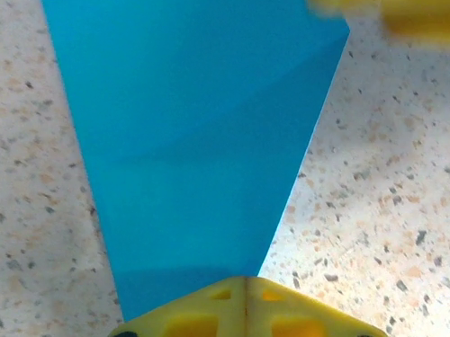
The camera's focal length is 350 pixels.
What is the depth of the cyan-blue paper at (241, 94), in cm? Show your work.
Actual size ~ 10.2 cm
Edge pixels: (78, 137), (334, 71)
Size in the image = sqrt((334 - 78)**2 + (137 - 71)**2) = 264 px
Depth = focal length * actual size / size in the image = 350 * 10.2 / 264 = 13.5 cm
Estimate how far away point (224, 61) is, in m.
0.141
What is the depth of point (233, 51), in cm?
14.3
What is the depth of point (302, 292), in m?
0.113
